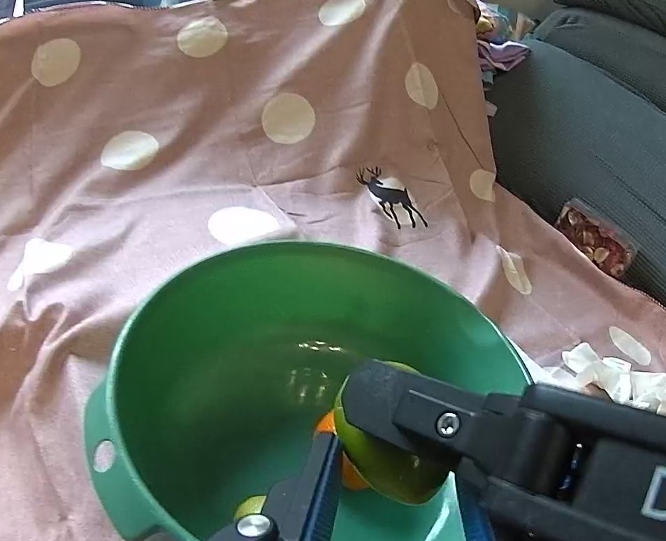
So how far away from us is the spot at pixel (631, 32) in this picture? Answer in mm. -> about 656 mm
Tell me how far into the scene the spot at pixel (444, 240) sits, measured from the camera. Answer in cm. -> about 50.6 cm
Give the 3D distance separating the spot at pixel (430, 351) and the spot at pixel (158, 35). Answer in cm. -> about 53.1 cm
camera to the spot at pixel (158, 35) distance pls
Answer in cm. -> about 48.6 cm
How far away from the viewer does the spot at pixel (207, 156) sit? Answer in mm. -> about 483 mm
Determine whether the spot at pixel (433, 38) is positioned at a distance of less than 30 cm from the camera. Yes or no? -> no
